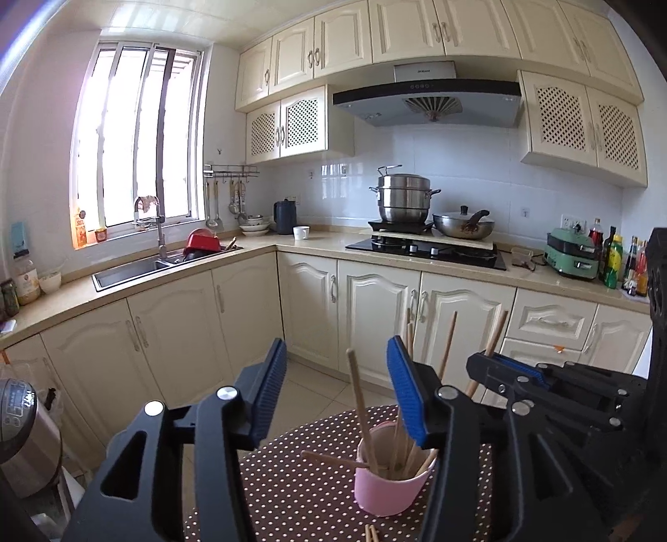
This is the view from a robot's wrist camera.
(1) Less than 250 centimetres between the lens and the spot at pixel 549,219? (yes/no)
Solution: yes
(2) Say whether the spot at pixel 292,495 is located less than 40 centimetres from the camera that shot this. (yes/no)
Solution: yes
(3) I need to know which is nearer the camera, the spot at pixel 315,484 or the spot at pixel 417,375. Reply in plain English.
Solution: Of the two, the spot at pixel 315,484 and the spot at pixel 417,375, the one nearest the camera is the spot at pixel 417,375.
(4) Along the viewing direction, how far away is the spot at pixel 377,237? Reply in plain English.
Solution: The camera's distance to the spot at pixel 377,237 comes out to 133.1 centimetres.
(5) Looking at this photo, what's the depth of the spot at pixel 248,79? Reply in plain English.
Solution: Measured from the camera, the spot at pixel 248,79 is 137.0 centimetres away.
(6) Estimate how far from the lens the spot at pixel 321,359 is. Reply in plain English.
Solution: The distance from the camera to the spot at pixel 321,359 is 146.9 centimetres.
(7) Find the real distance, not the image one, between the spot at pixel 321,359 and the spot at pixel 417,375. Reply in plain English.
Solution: The direct distance between the spot at pixel 321,359 and the spot at pixel 417,375 works out to 145.5 centimetres.
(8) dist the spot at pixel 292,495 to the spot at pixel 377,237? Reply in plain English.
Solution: The 3D distance between the spot at pixel 292,495 and the spot at pixel 377,237 comes to 123.0 centimetres.
